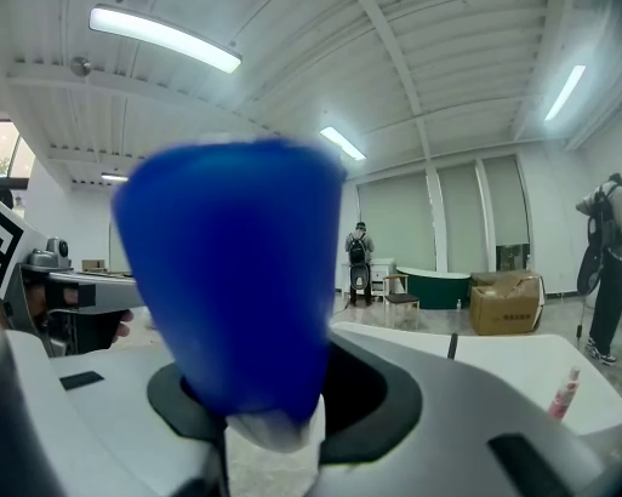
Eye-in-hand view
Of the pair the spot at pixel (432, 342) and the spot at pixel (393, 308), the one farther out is the spot at pixel (393, 308).
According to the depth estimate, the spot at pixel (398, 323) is 2.45 metres from the camera.
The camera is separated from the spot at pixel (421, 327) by 2.21 metres.
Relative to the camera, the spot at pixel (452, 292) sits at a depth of 2.60 metres.
